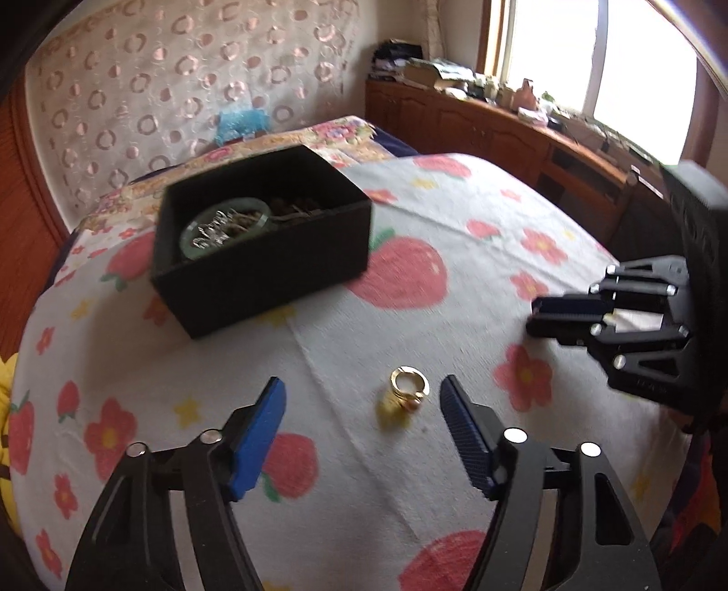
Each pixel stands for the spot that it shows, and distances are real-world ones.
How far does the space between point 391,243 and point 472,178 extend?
7.48 inches

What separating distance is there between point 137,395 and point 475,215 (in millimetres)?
319

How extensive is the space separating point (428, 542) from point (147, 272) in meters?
0.28

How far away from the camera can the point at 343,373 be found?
0.483 ft

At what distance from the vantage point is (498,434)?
72 millimetres

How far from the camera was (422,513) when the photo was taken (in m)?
0.10

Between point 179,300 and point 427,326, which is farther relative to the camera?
point 427,326

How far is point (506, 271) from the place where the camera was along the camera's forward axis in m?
0.20

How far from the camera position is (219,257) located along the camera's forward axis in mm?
123

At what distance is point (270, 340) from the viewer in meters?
0.16

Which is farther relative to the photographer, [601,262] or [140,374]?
[601,262]

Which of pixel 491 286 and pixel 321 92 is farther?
pixel 321 92

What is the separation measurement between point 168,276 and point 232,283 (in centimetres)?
3.6

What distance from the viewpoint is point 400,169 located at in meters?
0.31

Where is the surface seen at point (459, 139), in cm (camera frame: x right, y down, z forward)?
(53.5, -95.2, 129.0)

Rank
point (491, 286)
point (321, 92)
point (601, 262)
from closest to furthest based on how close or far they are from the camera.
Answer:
point (491, 286)
point (601, 262)
point (321, 92)

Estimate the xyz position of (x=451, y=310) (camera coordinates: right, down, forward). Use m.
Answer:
(0.057, 0.000, 0.177)

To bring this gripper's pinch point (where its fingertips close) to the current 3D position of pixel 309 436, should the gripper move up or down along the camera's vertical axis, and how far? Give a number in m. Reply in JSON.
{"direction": "down", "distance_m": 0.027}

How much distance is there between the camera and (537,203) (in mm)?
290

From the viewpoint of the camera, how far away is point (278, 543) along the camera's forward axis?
89 mm

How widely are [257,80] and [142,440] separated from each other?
210.3cm

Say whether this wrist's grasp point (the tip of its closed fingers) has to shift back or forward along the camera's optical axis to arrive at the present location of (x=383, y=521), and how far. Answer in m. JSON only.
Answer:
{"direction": "back", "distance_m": 0.031}

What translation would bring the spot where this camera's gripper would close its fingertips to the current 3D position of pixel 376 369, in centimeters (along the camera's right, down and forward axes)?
(0.8, -0.2, 1.9)

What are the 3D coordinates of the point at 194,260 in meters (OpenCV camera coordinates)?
(-0.081, -0.024, 0.116)

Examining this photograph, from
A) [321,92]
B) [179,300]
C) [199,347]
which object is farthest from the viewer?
[321,92]

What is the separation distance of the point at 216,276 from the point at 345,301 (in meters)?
0.08

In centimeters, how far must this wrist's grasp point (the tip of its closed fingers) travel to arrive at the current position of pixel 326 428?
2.9
